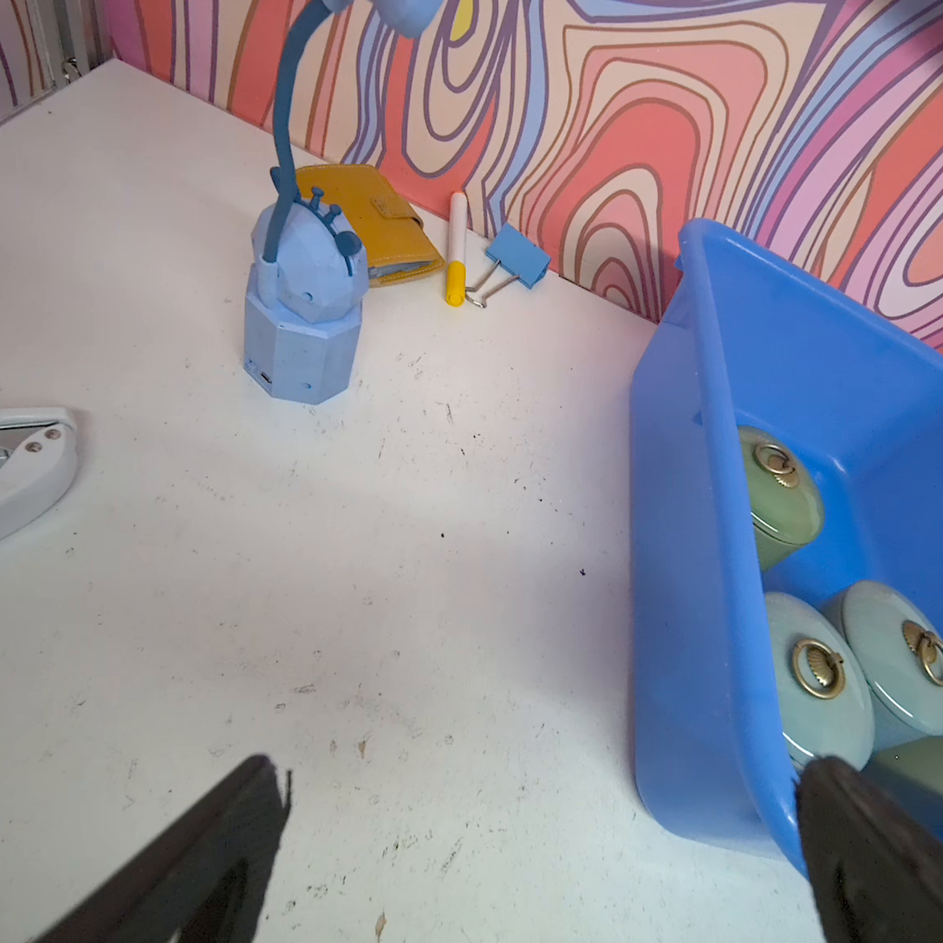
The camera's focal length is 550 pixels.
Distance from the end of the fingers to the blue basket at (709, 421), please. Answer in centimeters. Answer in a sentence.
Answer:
From the fingertips, the distance to the blue basket at (709, 421) comes to 21.1 cm.
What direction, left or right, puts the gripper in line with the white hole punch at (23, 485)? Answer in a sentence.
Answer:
To grasp the white hole punch at (23, 485), the jaws have to slide left.
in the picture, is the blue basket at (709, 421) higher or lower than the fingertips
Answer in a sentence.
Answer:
The blue basket at (709, 421) is higher in the picture.
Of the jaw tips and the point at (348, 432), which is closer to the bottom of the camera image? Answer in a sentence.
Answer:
The jaw tips are nearer the bottom of the camera image than the point at (348, 432).
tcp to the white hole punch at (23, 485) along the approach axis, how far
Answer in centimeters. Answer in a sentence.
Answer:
The approach-axis offset between the TCP and the white hole punch at (23, 485) is 13.3 cm.
